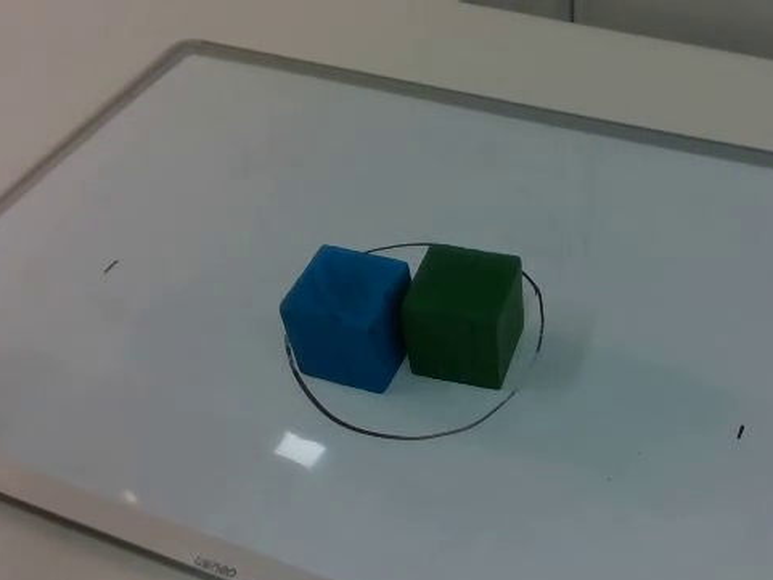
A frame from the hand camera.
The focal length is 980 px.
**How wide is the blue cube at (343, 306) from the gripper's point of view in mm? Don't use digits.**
Fifty-nine millimetres.

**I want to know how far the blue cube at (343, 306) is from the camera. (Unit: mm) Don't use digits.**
Four hundred seventy-three millimetres.

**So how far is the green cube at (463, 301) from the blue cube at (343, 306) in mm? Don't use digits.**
Fifty-nine millimetres.

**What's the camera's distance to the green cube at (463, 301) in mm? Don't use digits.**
Four hundred sixty-eight millimetres.

